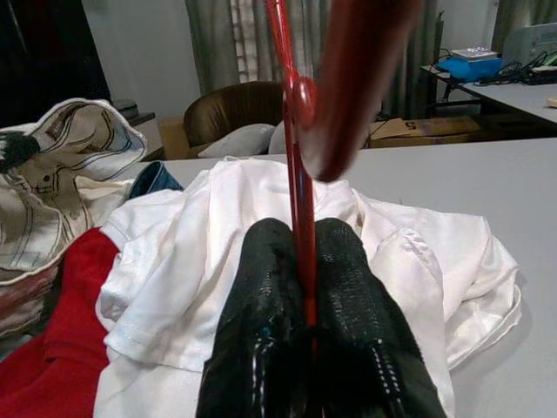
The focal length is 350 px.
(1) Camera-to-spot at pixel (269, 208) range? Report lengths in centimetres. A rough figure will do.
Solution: Roughly 28 centimeters
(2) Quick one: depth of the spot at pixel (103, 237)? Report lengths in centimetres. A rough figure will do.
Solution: Roughly 31 centimeters
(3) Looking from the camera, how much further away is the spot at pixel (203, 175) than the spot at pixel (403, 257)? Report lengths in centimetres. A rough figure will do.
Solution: Roughly 16 centimeters
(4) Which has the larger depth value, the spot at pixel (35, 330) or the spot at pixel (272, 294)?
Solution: The spot at pixel (35, 330)
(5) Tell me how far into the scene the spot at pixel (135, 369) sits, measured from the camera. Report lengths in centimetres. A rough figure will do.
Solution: Roughly 18 centimeters
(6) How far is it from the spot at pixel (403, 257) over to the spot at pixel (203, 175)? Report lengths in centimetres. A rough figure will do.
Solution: Roughly 24 centimeters
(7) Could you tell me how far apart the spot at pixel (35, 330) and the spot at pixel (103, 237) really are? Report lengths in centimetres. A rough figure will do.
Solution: Roughly 9 centimeters
